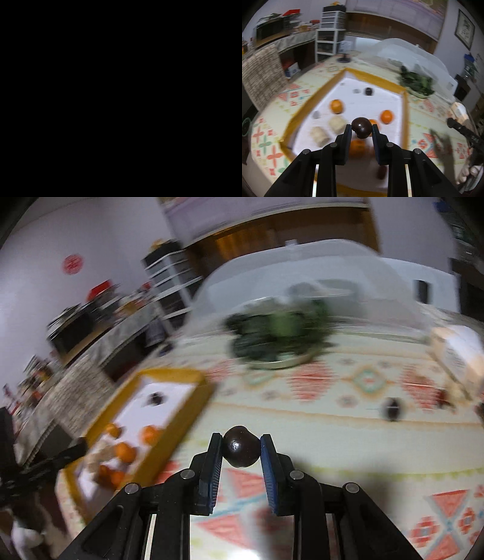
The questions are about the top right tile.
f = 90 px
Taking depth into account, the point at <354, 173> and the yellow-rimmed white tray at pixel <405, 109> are 211 mm apart.
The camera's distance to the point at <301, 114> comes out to 168 mm.
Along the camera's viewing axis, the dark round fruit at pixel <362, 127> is 118 mm out.
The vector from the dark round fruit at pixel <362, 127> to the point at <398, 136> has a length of 137 mm.
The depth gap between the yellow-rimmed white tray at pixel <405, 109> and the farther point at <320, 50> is 994 mm.
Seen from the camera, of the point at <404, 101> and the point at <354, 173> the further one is the point at <404, 101>.
